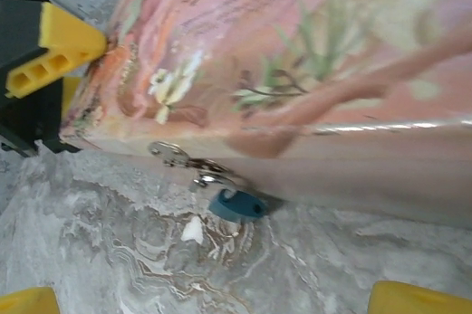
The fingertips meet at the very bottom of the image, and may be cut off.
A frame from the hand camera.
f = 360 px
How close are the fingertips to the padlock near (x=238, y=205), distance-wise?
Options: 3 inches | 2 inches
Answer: 3 inches
